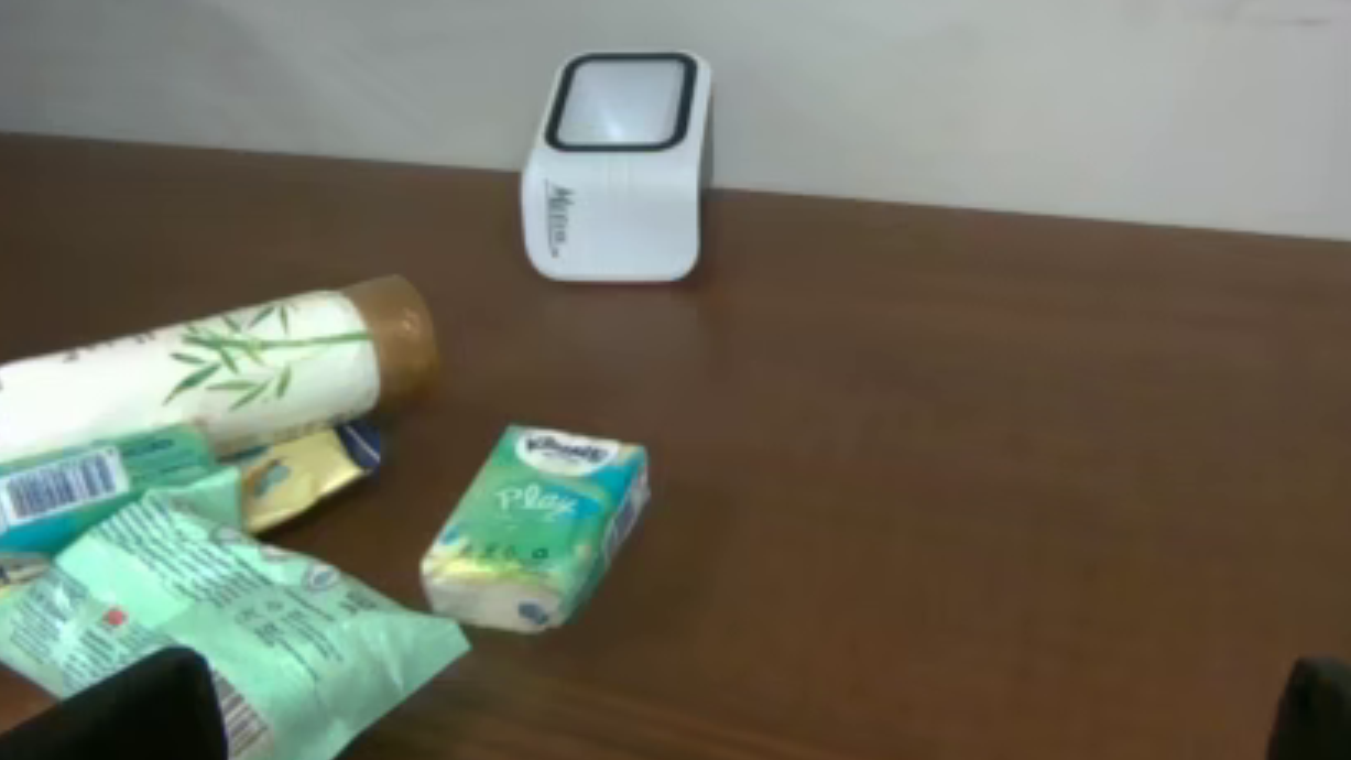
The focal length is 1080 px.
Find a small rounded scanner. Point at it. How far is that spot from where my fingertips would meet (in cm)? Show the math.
Where the fingertips would meet: pixel (738, 710), depth ~ 9.5 cm
Small rounded scanner: pixel (622, 156), depth ~ 53.5 cm
Ahead = object depth - fingertip depth = 53.5 - 9.5 = 44.0 cm
Right of the fingertips ~ -5.8 cm
Down from the fingertips ~ -11.4 cm
Total distance = sqrt(ahead**2 + right**2 + down**2) = sqrt(44.0**2 + (-5.8)**2 + (-11.4)**2) = 45.8 cm
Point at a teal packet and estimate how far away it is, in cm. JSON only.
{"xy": [322, 652], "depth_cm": 29.2}
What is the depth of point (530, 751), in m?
0.303
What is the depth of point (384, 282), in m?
0.414
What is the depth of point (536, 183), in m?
0.538
